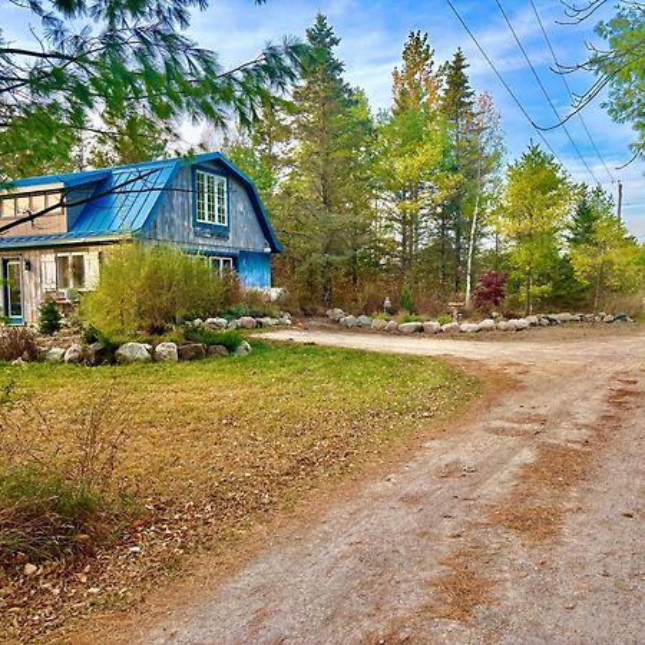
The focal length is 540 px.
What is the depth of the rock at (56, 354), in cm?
918.0
